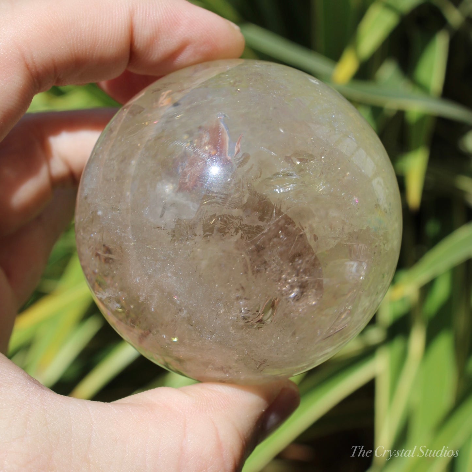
Q1. the clear quartz sphere near (238, 222) how wide
I need it in cm. Round it.
A1. 7 centimetres.

